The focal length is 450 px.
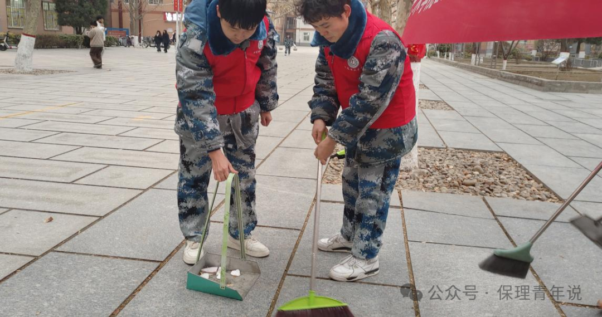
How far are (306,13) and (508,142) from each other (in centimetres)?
460

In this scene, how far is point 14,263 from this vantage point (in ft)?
7.47

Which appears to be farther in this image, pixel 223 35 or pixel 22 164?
pixel 22 164

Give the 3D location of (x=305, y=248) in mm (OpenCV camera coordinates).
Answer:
(27, 520, 2600)

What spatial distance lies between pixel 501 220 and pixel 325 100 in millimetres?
1638

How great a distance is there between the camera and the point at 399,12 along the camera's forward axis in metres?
4.63

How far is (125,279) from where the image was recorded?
2.18 meters

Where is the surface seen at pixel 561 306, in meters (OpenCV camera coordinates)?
(1.20, 0.68, 2.07)

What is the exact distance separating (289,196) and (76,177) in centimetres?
173

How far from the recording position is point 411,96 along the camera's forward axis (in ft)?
7.15

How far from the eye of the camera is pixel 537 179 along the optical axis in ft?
13.3

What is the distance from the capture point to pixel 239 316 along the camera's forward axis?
6.35ft

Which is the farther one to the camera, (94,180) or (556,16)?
(94,180)

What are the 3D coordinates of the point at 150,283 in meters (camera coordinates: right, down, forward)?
(-0.72, 0.60, 2.16)

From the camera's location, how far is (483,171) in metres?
4.23

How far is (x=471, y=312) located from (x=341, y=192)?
1712 mm

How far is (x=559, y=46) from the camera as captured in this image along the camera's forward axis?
2569cm

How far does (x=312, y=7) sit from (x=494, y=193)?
2.61 metres

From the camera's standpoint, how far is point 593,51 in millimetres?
28453

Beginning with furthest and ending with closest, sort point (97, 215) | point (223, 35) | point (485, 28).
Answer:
1. point (97, 215)
2. point (223, 35)
3. point (485, 28)

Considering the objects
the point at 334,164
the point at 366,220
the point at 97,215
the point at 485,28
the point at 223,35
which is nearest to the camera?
the point at 485,28

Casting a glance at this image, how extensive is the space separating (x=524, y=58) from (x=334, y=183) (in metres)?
30.1

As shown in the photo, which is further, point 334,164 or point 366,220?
point 334,164
